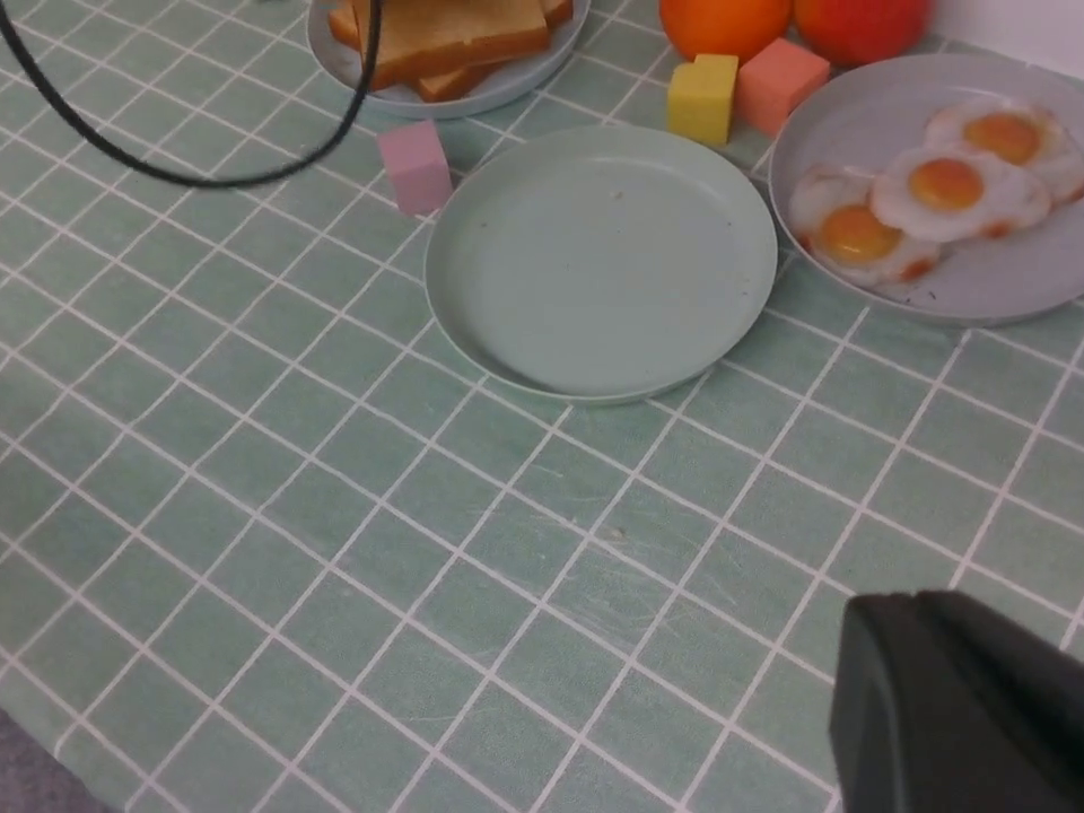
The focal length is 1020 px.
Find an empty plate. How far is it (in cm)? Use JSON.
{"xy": [600, 260], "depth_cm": 56.2}
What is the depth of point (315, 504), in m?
0.509
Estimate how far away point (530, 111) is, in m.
0.635
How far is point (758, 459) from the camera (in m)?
0.490
